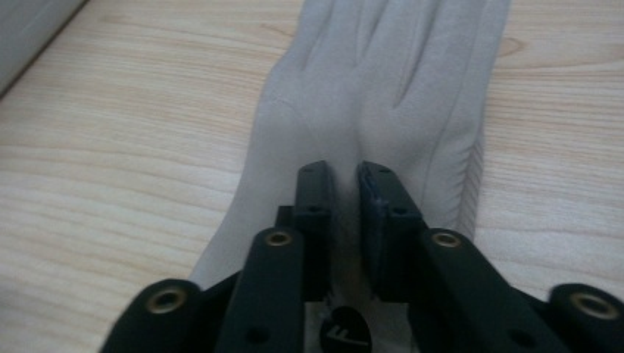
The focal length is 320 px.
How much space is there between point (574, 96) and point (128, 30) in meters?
0.250

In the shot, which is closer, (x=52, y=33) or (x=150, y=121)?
(x=150, y=121)

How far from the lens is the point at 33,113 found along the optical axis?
17.8cm

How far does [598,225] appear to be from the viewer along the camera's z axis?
0.112 meters

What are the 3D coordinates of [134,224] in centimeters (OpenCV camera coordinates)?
(-7.6, 2.1, 13.6)

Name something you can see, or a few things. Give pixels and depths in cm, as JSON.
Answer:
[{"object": "beige glove", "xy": [383, 88], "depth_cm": 12.0}]

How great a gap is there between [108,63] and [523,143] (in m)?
0.225

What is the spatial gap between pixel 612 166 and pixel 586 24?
0.084 meters

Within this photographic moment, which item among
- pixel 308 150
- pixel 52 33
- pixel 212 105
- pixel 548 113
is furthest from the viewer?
pixel 52 33

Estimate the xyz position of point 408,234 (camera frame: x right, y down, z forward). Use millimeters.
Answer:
(22, 14, 74)

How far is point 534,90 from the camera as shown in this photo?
14.3 cm

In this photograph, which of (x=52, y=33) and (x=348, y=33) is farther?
(x=52, y=33)

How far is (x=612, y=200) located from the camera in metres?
0.116

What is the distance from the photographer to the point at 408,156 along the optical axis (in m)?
0.109

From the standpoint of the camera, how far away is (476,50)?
0.139m

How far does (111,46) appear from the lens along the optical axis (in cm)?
19.9

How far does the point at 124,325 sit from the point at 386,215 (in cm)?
5.5

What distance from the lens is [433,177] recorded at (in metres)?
0.105
